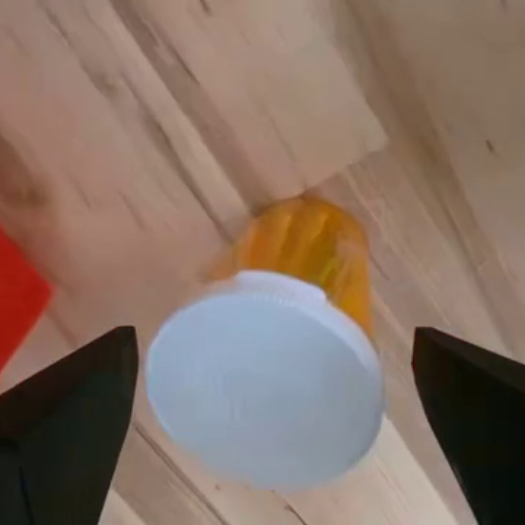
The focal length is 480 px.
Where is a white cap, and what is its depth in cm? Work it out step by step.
Position in the image: (266, 388)
Edges: (189, 305), (349, 466)
Size in the image = sqrt((349 - 189)^2 + (466 - 305)^2) = 227 px
Actual size: about 4.3 cm
Distance = focal length * actual size / size in the image = 480 * 4.3 / 227 = 9.1 cm
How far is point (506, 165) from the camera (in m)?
0.120
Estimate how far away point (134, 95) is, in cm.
13.8
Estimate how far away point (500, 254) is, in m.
0.129
